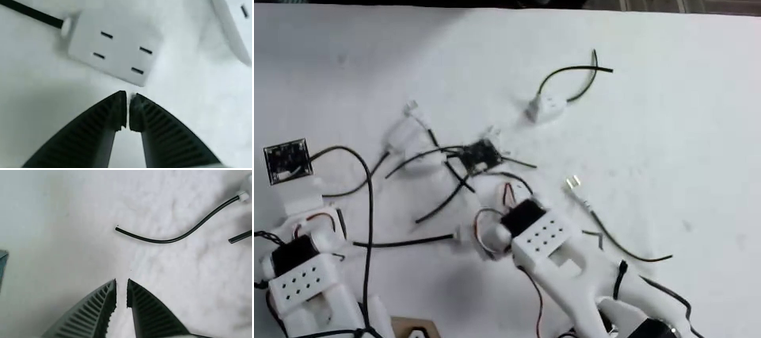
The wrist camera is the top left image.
The four-slot socket block @ (114, 49) lies at roughly 6.2 in from the camera.
To grasp the four-slot socket block @ (114, 49), the gripper must open about 1.6 in.
A ruler laid along the four-slot socket block @ (114, 49) would read about 2.2 in.
